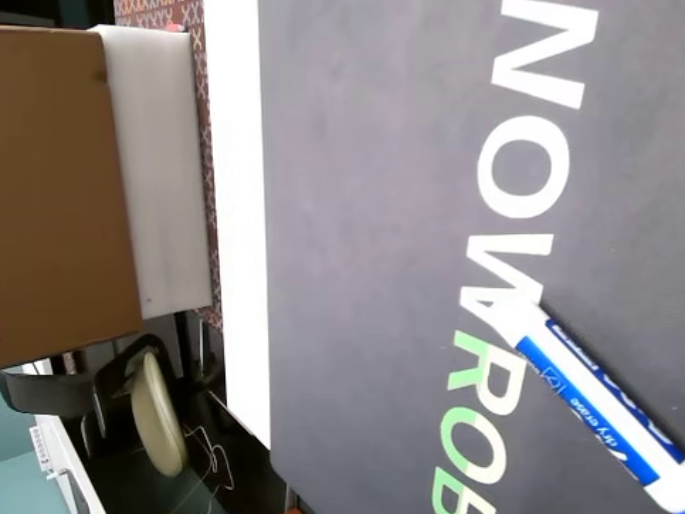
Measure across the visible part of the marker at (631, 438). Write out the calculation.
True size ≈ 1.7 cm
Endpoints: (614, 455), (650, 421)
Apparent size = √((650 - 614)² + (455 - 421)²) = 50 px
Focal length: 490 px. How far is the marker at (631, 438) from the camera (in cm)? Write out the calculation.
Distance = focal length × true size / apparent size = 490 × 1.7 / 50 = 16.7 cm
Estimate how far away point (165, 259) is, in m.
0.774
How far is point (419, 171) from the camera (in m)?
0.239
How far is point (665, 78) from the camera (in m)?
0.153
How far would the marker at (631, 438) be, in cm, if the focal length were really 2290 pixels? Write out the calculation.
Distance = focal length × true size / apparent size = 2290 × 1.7 / 50 = 77.9 cm
